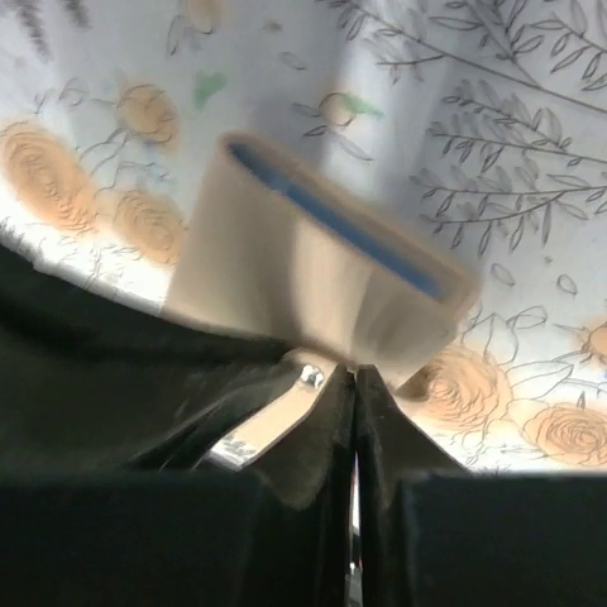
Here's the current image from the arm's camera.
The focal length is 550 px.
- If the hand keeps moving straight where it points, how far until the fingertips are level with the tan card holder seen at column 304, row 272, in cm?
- 1.8cm more.
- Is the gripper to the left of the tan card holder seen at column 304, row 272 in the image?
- nope
